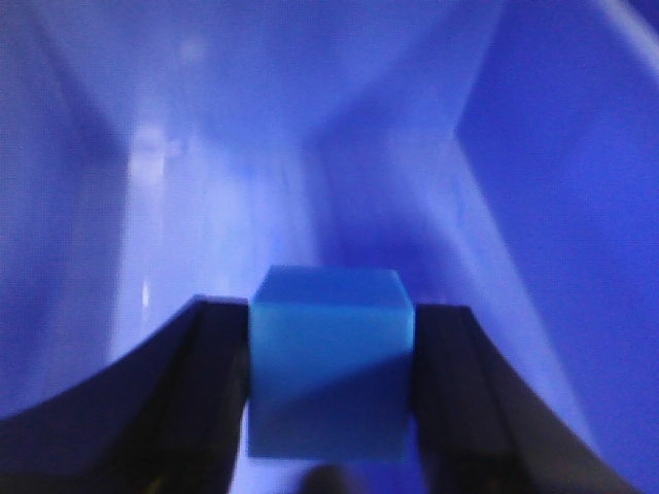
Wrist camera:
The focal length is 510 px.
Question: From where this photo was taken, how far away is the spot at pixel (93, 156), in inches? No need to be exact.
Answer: Roughly 16 in from the viewpoint.

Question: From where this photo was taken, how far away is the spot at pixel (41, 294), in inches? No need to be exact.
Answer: Roughly 12 in from the viewpoint.

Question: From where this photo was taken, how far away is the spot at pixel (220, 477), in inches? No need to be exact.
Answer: Roughly 3 in from the viewpoint.

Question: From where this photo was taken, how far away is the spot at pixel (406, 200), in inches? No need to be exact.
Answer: Roughly 16 in from the viewpoint.

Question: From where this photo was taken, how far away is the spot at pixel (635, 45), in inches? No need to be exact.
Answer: Roughly 10 in from the viewpoint.

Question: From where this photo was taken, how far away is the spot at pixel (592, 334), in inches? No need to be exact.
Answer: Roughly 11 in from the viewpoint.

